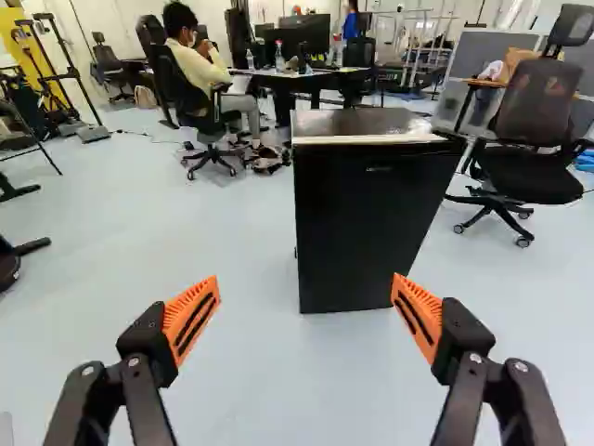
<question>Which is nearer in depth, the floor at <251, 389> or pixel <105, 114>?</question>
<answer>The floor at <251, 389> is nearer the lens.</answer>
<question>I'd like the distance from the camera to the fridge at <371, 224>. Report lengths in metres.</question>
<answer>Looks like 0.726 m.</answer>
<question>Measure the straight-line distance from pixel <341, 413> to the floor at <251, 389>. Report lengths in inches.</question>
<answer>That's roughly 13.0 in.</answer>
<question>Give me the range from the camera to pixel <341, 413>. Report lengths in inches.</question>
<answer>It's 30.1 in away.</answer>
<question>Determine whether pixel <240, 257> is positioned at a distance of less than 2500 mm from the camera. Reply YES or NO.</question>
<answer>YES</answer>
